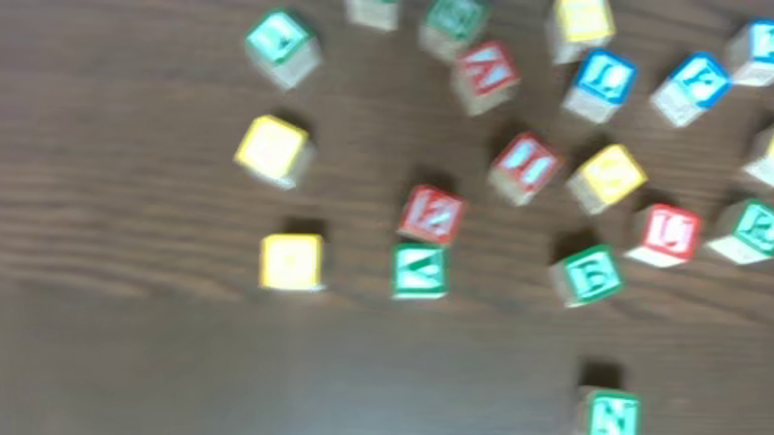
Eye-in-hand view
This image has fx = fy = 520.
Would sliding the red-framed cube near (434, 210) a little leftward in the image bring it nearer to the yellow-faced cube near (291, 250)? yes
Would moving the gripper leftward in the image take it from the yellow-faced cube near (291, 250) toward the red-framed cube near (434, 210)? no
